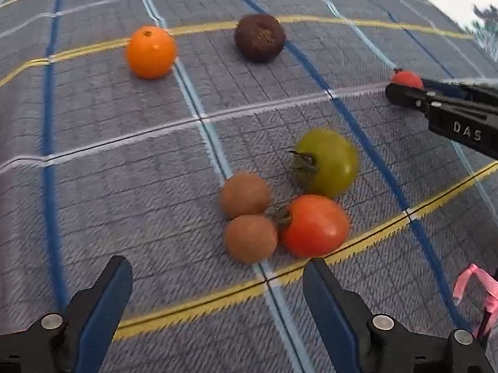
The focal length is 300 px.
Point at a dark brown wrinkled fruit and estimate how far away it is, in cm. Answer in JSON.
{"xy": [260, 36], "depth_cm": 21.4}
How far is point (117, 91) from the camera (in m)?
0.205
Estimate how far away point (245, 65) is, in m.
0.227
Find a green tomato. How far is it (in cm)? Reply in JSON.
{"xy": [326, 164], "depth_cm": 14.7}
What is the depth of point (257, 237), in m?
0.135
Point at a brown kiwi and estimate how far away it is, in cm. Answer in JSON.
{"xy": [246, 193], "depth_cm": 14.7}
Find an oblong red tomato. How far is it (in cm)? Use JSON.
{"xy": [314, 226], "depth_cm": 13.1}
